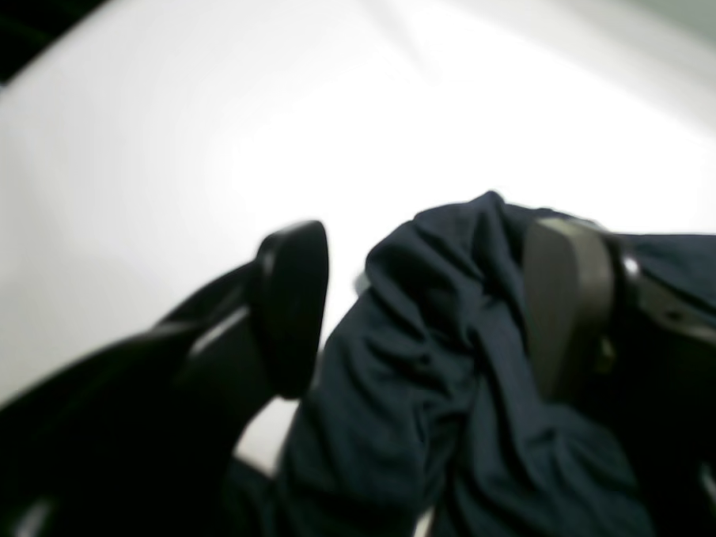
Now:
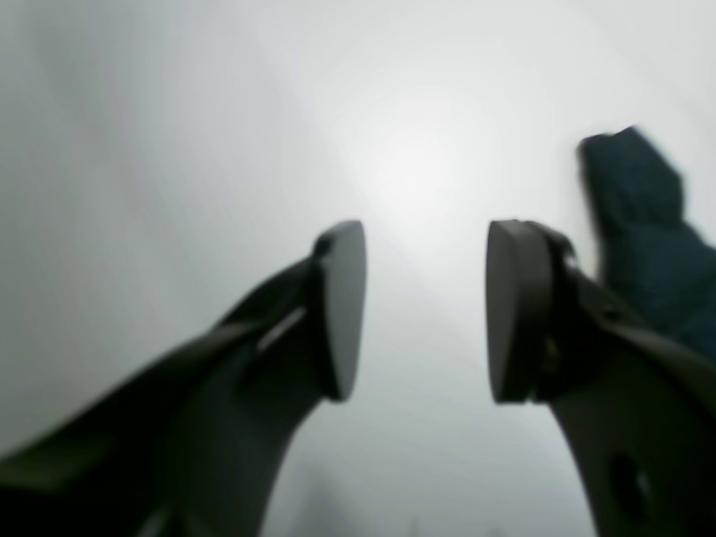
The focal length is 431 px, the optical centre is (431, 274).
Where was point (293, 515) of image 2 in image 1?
out of view
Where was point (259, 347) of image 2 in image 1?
on the gripper
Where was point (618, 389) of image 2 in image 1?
on the gripper
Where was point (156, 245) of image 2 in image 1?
out of view
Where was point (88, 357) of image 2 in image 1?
out of view
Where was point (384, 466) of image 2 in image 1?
out of view
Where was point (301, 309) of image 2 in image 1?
on the gripper
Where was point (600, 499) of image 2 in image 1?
on the gripper
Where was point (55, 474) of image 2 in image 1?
on the gripper
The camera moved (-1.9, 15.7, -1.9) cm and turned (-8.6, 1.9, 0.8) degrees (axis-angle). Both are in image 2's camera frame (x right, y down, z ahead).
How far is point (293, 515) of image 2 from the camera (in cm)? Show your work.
Match in image 1: out of view, so can't triangulate
Depth by eye ≈ 19.1 cm
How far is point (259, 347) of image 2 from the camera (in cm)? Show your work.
Match in image 1: it moves with the camera, so can't triangulate
Depth by eye ≈ 7.5 cm
